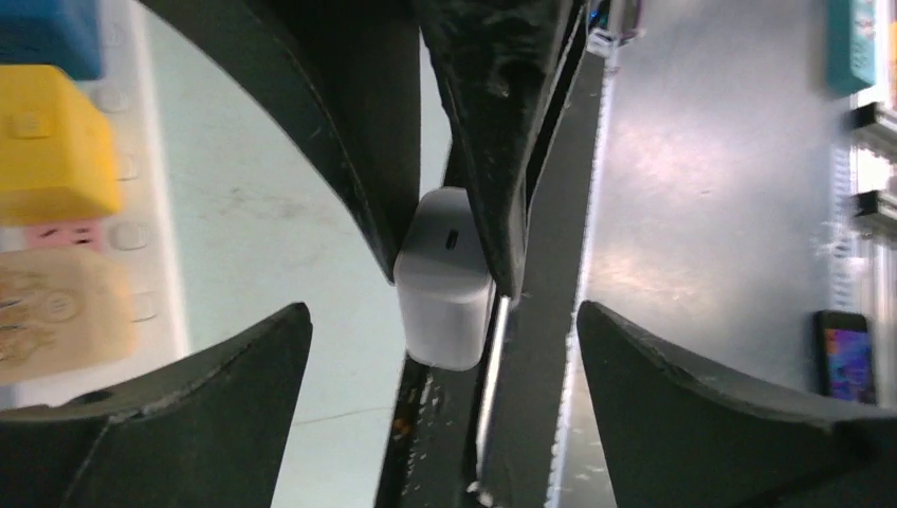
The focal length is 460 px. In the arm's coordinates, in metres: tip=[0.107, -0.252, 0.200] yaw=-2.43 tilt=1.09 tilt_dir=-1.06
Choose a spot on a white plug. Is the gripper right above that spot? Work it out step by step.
White plug: at (443, 279)
Spot straight below the gripper: (444, 309)
Offset right in the image ≈ -0.010 m
Offset up in the image ≈ 0.006 m
Image right, in the arm's axes = (cos(yaw), sin(yaw)) = (cos(-2.43), sin(-2.43)) = (-0.757, -0.653)
Image up, in the arm's axes = (-sin(yaw), cos(yaw)) = (0.653, -0.757)
Move = offset right · image right + offset up · image up = -0.010 · (-0.757, -0.653) + 0.006 · (0.653, -0.757) = (0.011, 0.002) m
Goal = tip + move = (0.107, -0.252) + (0.011, 0.002) = (0.118, -0.250) m
Length of the move = √(0.011² + 0.002²) = 0.011 m
Lined up (within 0.02 m)? 0.011 < 0.02, so yes
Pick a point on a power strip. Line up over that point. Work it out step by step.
Power strip: at (132, 235)
Spot straight below the gripper: (444, 309)
Offset right in the image ≈ -0.136 m
Offset up in the image ≈ 0.050 m
Image right, in the arm's axes = (cos(yaw), sin(yaw)) = (cos(-2.43), sin(-2.43)) = (-0.757, -0.653)
Image up, in the arm's axes = (-sin(yaw), cos(yaw)) = (0.653, -0.757)
Move = offset right · image right + offset up · image up = -0.136 · (-0.757, -0.653) + 0.050 · (0.653, -0.757) = (0.136, 0.051) m
Goal = tip + move = (0.107, -0.252) + (0.136, 0.051) = (0.243, -0.201) m
Length of the move = √(0.136² + 0.051²) = 0.145 m
Lined up to begin with (within 0.02 m)? 0.145 ≥ 0.02, so no
